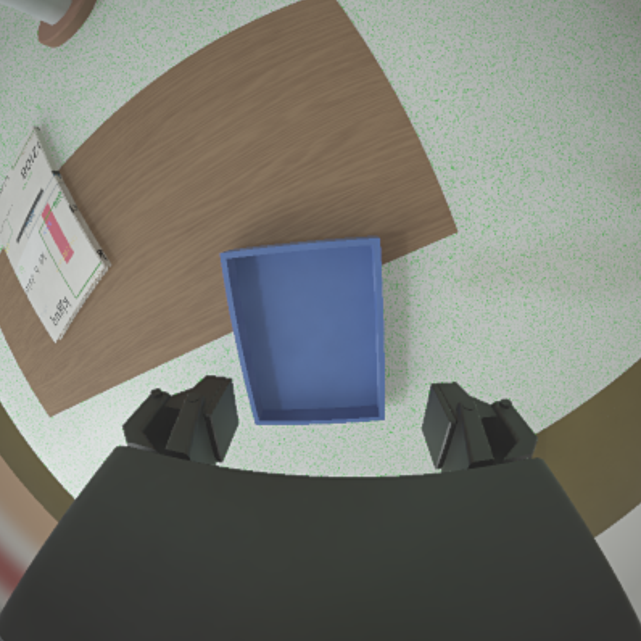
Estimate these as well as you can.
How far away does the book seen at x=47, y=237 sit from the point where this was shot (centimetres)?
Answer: 22.0
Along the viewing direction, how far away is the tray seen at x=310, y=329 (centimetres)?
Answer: 24.1
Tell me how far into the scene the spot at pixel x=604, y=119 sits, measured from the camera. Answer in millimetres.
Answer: 155
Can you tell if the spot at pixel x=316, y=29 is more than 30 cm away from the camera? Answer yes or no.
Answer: no
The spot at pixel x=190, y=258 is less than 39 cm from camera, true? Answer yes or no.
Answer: yes
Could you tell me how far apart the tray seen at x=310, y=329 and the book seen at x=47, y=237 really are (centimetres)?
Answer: 29.1
